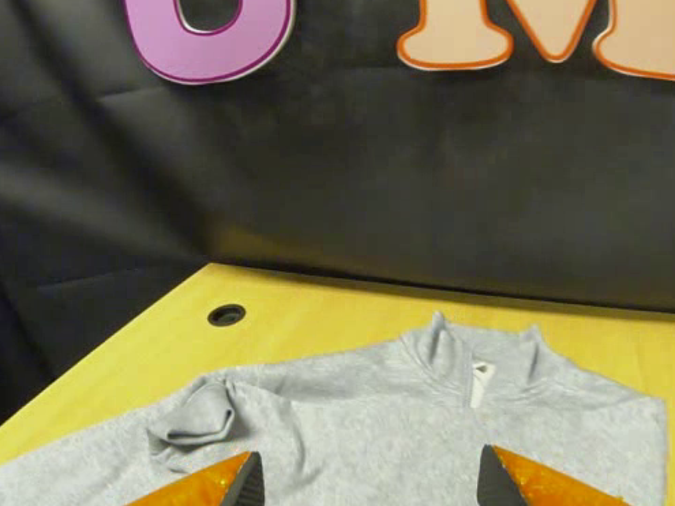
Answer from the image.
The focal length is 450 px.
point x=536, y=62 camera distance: 16 in
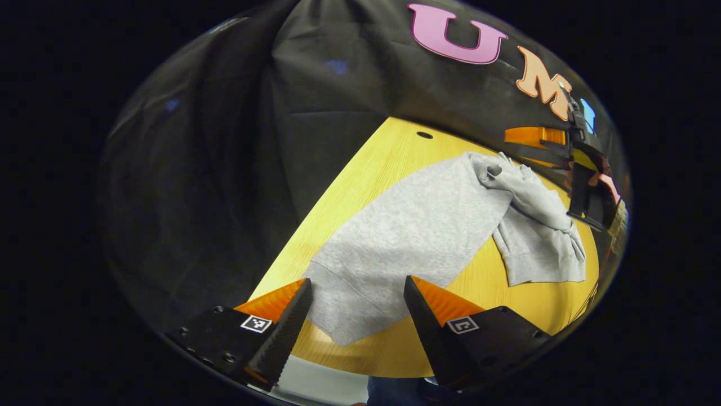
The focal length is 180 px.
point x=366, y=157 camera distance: 16 in
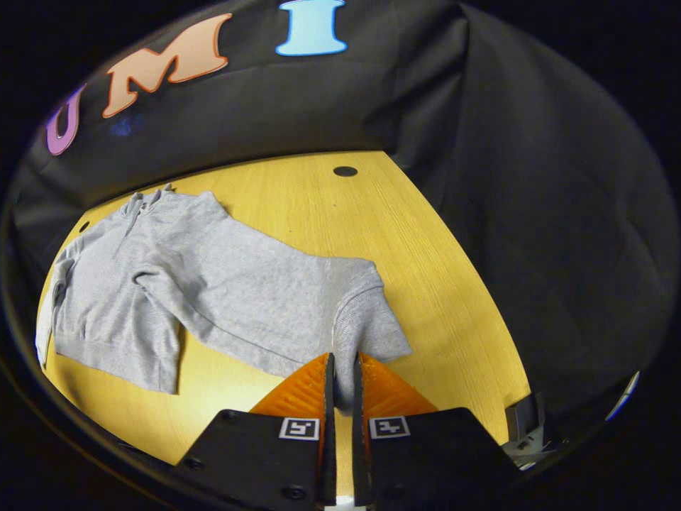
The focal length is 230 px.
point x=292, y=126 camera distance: 20 in
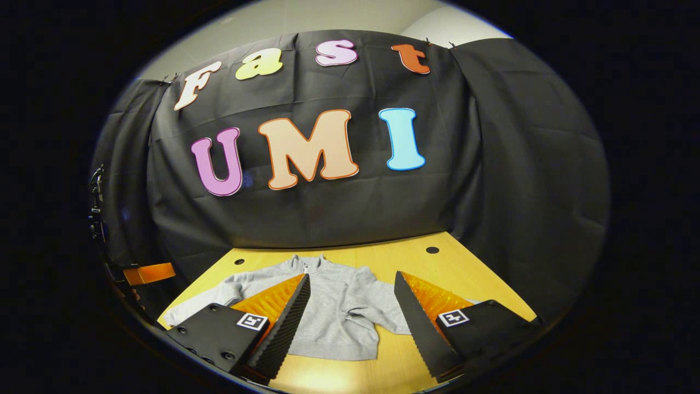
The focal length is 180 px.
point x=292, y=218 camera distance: 29 in
